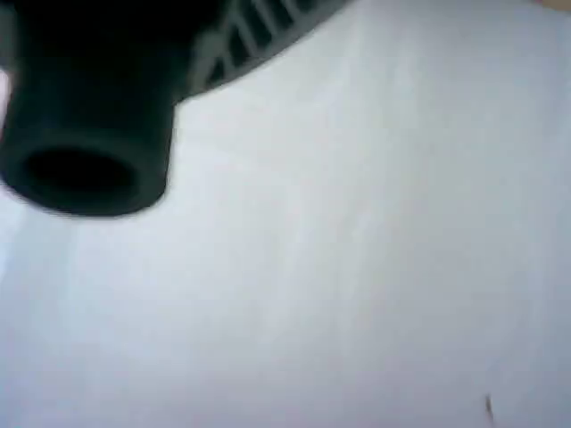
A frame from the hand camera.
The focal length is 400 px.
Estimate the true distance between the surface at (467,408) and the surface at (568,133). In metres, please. 0.181 metres.
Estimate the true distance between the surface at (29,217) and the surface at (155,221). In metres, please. 0.075 metres.
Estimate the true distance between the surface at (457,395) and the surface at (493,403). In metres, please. 0.025 metres.
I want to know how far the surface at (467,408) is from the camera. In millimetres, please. 261 millimetres.
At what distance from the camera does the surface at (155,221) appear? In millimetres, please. 243 millimetres.
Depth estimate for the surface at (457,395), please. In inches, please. 10.2 inches.
